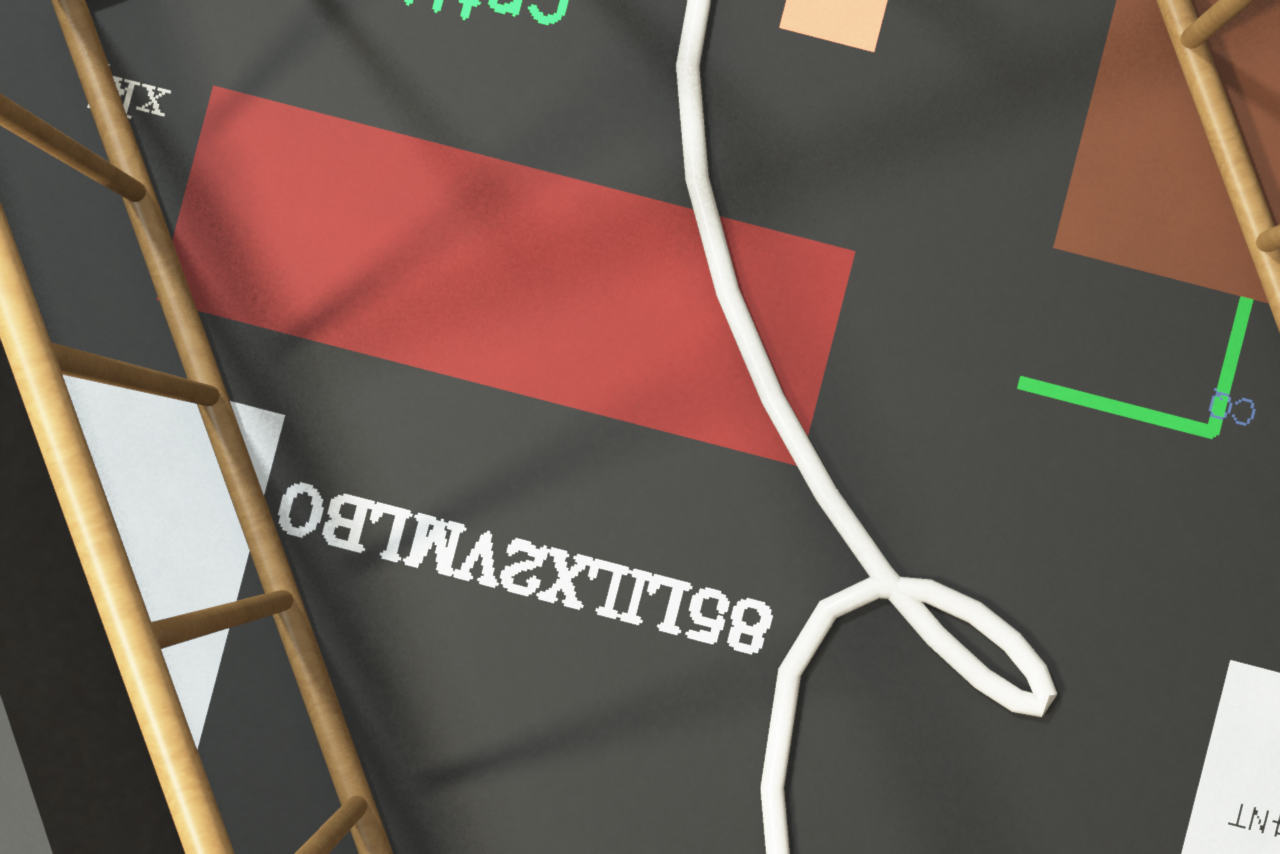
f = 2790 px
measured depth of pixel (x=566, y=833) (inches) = 25.0
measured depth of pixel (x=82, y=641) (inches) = 23.6
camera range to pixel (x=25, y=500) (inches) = 23.3
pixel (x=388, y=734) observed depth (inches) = 25.0
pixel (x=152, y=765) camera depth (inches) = 24.8
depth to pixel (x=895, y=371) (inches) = 25.1
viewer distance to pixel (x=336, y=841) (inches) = 22.2
